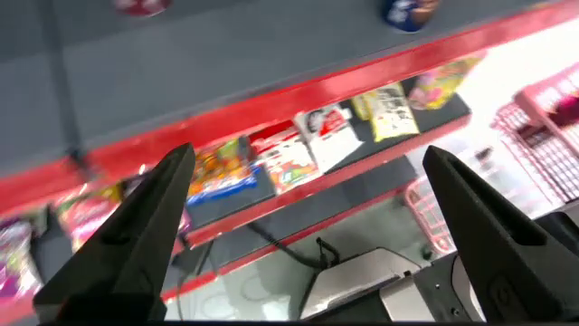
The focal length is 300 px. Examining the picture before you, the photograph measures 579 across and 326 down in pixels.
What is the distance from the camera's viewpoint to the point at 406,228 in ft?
4.07

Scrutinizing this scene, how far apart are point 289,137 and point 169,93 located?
0.42 metres

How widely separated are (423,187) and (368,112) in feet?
2.09

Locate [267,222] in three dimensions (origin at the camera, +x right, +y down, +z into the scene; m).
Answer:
(-0.079, 0.191, 1.080)

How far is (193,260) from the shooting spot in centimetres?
97.8

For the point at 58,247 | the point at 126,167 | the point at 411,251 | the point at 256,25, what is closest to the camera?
the point at 126,167

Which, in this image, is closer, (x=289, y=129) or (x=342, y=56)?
(x=342, y=56)

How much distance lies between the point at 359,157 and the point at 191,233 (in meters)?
0.45

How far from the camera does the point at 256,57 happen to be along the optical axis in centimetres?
34.9

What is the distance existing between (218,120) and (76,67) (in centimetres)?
17.4

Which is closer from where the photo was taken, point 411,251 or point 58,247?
point 58,247

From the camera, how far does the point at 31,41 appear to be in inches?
13.50

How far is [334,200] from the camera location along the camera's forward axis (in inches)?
44.48

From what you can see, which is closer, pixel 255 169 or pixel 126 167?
pixel 126 167

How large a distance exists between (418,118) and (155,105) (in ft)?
2.42

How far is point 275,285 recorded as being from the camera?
1121mm

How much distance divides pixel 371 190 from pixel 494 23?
0.81 m

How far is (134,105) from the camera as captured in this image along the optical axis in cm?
31.1

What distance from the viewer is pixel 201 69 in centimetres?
33.7

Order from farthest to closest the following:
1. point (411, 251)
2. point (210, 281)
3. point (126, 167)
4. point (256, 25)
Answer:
point (411, 251), point (210, 281), point (256, 25), point (126, 167)

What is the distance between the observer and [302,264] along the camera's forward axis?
1151mm

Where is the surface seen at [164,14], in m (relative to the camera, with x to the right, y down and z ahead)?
(-0.159, -0.198, 0.372)

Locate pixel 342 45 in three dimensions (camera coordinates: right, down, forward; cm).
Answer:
(6.6, -15.3, 36.4)
